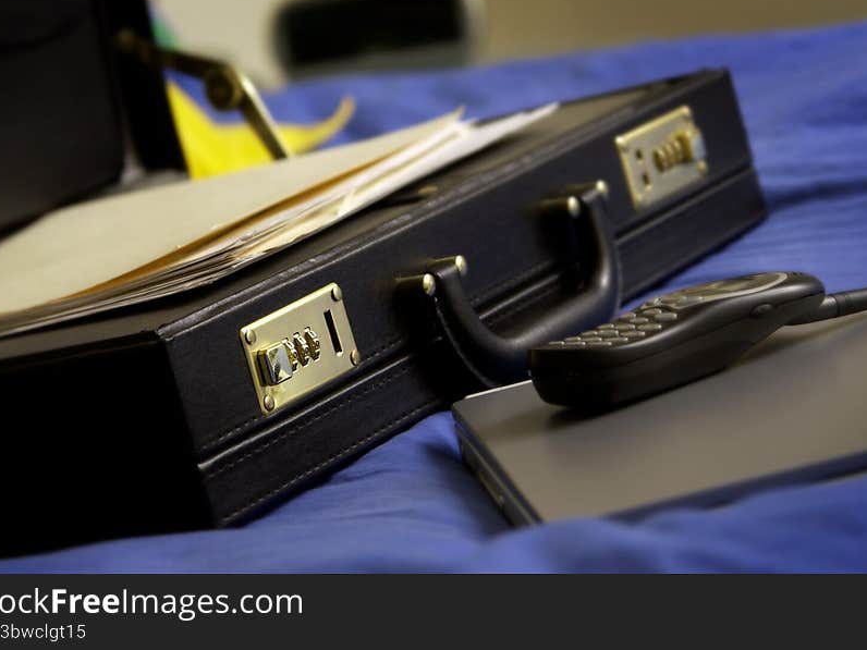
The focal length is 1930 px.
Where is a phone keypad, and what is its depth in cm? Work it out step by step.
Position in the image: (624, 328)
Edges: (550, 345), (678, 313)
Apparent size = sqrt((678 - 550)**2 + (345 - 313)**2) = 132 px
True size ~ 5.4 cm
Depth = focal length * true size / apparent size = 1930 * 5.4 / 132 = 79.0 cm
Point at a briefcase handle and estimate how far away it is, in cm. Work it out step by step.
Position in the image: (549, 328)
Edges: (449, 343), (614, 243)
Apparent size = sqrt((614 - 449)**2 + (343 - 243)**2) = 193 px
True size ~ 9.2 cm
Depth = focal length * true size / apparent size = 1930 * 9.2 / 193 = 92.0 cm
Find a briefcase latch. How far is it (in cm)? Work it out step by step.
Position in the image: (298, 347)
Edges: (255, 389), (344, 305)
Apparent size = sqrt((344 - 255)**2 + (389 - 305)**2) = 122 px
True size ~ 5.4 cm
Depth = focal length * true size / apparent size = 1930 * 5.4 / 122 = 85.4 cm
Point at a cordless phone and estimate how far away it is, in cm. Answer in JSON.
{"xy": [683, 338], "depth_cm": 78.6}
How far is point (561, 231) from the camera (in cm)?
101.0
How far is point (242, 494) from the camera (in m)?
0.823
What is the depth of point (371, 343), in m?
0.888
